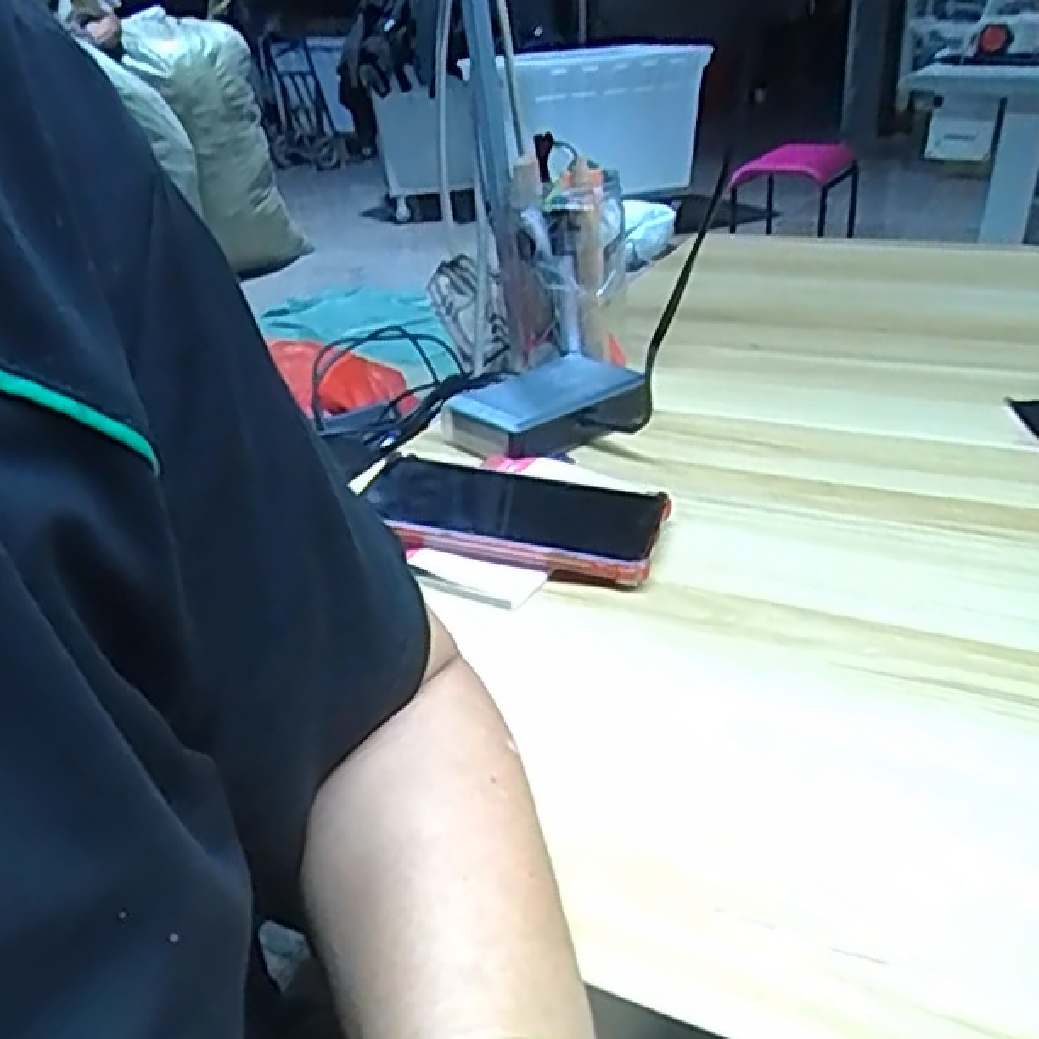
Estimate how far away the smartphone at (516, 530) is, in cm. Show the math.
Edges: (362, 496), (658, 542)
Real size parallel to the image plane ~ 16.4 cm
Size in pixels = sqrt((658 - 362)**2 + (542 - 496)**2) = 300 px
Focal length ~ 970 px
Depth = focal length * real size / size in pixels = 970 * 16.4 / 300 = 53.0 cm
